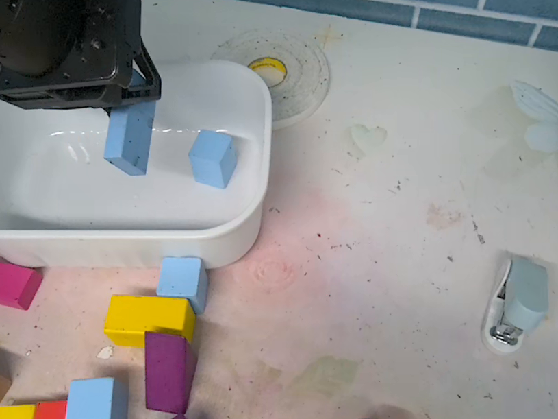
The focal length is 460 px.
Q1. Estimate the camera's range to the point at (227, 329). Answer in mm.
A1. 348 mm

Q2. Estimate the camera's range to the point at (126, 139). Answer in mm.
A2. 302 mm

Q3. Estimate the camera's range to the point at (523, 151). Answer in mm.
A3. 440 mm

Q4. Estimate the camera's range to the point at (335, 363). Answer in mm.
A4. 330 mm

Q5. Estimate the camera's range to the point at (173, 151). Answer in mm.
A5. 448 mm

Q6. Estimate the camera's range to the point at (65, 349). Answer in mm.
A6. 342 mm

